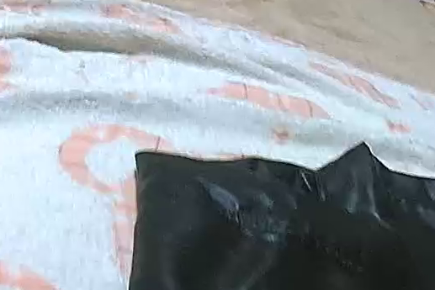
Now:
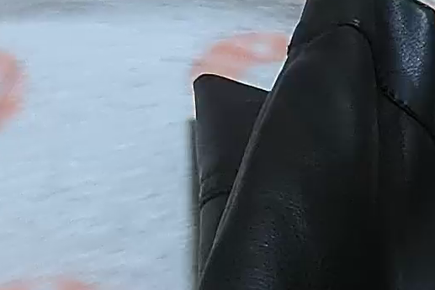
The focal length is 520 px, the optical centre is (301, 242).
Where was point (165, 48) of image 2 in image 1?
[42, 140]
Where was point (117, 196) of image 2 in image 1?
[17, 219]
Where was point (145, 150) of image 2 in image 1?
[32, 196]
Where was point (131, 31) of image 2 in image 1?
[21, 132]
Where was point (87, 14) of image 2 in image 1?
out of view
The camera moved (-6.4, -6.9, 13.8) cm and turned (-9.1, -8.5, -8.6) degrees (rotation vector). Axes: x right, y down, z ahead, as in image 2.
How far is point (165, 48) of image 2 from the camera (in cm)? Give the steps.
Same point in image 1: (42, 140)
Lens distortion: too large to triangulate
Depth by eye ≈ 21.7 cm
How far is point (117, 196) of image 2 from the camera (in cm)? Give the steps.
Same point in image 1: (17, 219)
Lens distortion: too large to triangulate
Depth by eye ≈ 16.7 cm
